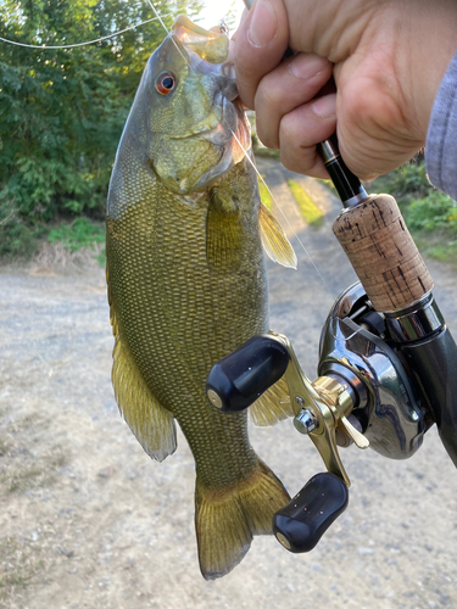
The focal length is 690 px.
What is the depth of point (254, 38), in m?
0.26
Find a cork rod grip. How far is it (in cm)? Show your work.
Position in the image: (383, 253)
Edge pixels: (358, 205), (408, 305)
Apparent size = √((408 - 358)² + (305 - 205)²) = 112 px
True size ≈ 4.5 cm
Distance = focal length · true size / apparent size = 690 · 4.5 / 112 = 27.7 cm
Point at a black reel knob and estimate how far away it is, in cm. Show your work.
Position in the image: (311, 513)
Edge pixels: (283, 545), (340, 479)
Apparent size = √((340 - 283)² + (545 - 479)²) = 87 px
True size ≈ 3.1 cm
Distance = focal length · true size / apparent size = 690 · 3.1 / 87 = 24.6 cm
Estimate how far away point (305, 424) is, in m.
0.26
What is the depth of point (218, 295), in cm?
34.0
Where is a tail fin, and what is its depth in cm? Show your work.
Position in the image: (235, 519)
Edge pixels: (200, 568), (272, 471)
Apparent size = √((272 - 200)² + (568 - 471)²) = 121 px
True size ≈ 6.5 cm
Distance = focal length · true size / apparent size = 690 · 6.5 / 121 = 37.1 cm
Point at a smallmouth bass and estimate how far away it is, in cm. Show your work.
Position in the image: (194, 280)
Edge pixels: (179, 17), (213, 577)
Apparent size = √((213 - 179)² + (577 - 17)²) = 561 px
True size ≈ 27.4 cm
Distance = focal length · true size / apparent size = 690 · 27.4 / 561 = 33.7 cm
